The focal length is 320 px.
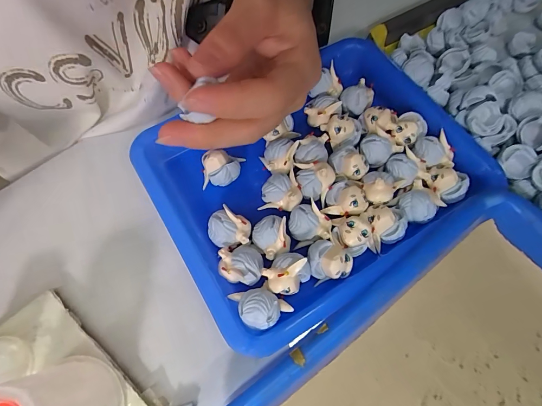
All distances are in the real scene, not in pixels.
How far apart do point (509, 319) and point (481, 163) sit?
0.347 ft

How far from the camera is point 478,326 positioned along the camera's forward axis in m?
0.21

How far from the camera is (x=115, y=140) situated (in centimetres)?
26.1

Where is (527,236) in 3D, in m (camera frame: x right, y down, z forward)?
(0.170, 0.022, 0.216)

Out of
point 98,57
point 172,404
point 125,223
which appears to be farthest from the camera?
point 125,223

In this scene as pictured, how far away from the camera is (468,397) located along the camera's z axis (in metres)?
0.19

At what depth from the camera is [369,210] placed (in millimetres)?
219

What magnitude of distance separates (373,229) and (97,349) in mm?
185

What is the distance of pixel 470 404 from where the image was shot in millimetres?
189

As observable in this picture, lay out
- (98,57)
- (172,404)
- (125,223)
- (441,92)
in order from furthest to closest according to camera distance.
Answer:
(441,92)
(125,223)
(98,57)
(172,404)

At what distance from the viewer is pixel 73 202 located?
0.790 feet

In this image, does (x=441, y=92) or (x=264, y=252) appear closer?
(x=264, y=252)

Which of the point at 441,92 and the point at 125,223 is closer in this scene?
the point at 125,223

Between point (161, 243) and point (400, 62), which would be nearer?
point (161, 243)

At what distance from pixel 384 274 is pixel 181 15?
0.664 feet

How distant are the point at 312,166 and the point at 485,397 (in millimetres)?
175

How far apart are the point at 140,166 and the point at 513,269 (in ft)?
0.88

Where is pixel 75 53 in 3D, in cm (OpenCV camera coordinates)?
(-11.8, -9.0, 19.7)

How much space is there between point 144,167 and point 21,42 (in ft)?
0.31

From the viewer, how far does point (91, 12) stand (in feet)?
0.62

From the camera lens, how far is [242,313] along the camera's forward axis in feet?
0.61

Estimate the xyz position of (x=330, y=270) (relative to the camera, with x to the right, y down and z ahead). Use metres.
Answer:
(0.036, 0.041, 0.196)

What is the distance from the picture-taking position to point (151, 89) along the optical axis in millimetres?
235
